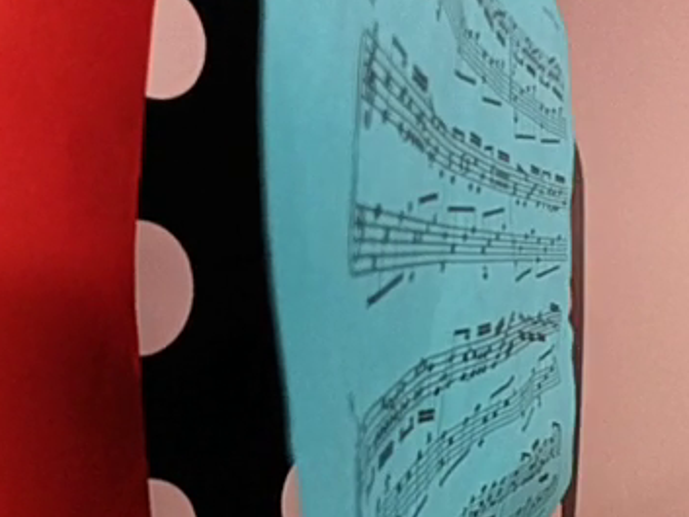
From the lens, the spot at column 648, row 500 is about 55.4 cm away.
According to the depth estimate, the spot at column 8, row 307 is 7.9 cm from the camera.
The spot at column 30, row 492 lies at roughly 8.0 cm from the camera.
